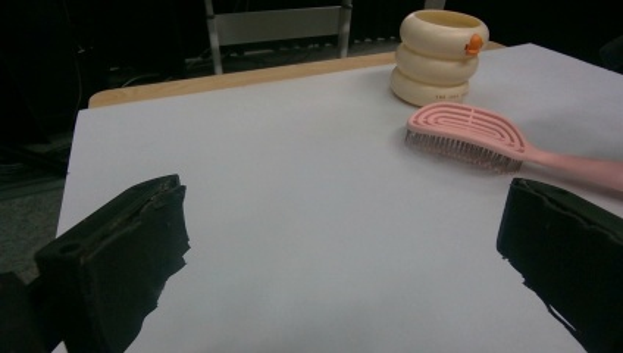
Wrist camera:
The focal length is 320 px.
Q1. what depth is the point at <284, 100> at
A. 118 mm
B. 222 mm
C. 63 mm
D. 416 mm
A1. D.

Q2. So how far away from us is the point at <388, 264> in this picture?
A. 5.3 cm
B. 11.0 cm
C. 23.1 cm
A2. C.

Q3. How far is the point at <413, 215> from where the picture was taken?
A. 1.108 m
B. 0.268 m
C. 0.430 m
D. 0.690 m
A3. B.

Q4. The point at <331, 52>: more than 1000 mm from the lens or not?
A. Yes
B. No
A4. A.

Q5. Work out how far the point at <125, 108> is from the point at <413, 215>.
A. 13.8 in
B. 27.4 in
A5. A.

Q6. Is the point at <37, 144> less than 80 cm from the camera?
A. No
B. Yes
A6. A.

